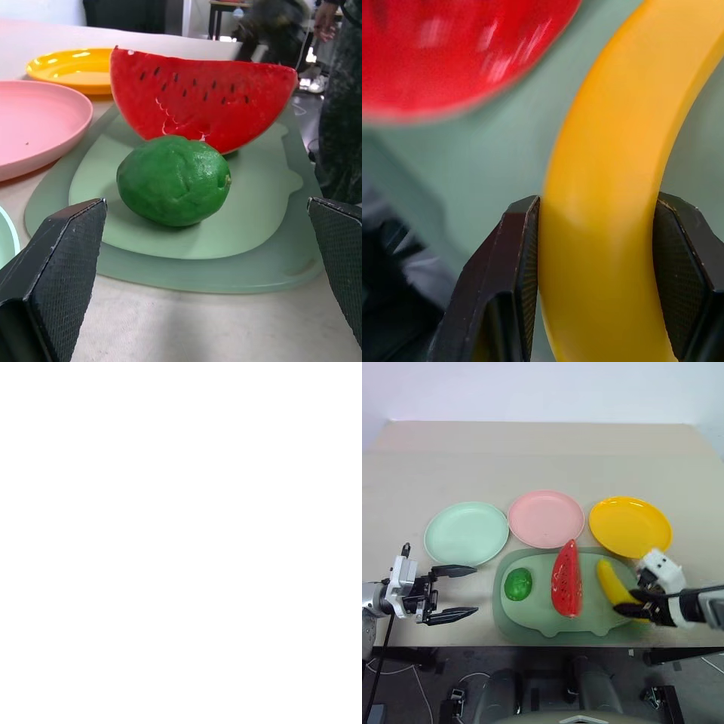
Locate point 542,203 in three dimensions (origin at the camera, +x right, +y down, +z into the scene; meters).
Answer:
(0.000, 0.006, 0.087)

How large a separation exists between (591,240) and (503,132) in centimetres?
8.0

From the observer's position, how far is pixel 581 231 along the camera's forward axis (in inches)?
3.03

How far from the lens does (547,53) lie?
0.133 meters

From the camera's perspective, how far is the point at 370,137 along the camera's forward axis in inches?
6.62

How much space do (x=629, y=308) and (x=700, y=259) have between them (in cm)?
2.4

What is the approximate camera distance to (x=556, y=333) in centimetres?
7.9

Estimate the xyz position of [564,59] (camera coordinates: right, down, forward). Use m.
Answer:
(0.010, -0.054, 0.131)

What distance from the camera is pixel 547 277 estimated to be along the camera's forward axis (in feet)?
0.265

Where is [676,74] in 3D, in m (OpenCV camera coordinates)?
(0.037, -0.029, 0.080)

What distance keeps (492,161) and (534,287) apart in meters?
0.079

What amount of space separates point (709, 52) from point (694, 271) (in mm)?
61

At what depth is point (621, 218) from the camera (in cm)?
7.6

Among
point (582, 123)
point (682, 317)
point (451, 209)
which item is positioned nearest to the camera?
point (682, 317)

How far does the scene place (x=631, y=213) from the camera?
0.076 meters

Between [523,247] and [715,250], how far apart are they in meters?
0.041

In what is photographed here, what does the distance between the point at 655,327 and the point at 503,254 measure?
0.142ft

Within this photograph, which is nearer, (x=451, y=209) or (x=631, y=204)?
(x=631, y=204)

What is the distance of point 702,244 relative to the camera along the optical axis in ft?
0.204

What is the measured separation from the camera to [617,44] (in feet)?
0.277

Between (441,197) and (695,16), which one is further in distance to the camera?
(441,197)

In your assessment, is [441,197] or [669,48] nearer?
[669,48]

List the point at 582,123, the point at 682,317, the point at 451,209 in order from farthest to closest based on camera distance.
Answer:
the point at 451,209
the point at 582,123
the point at 682,317
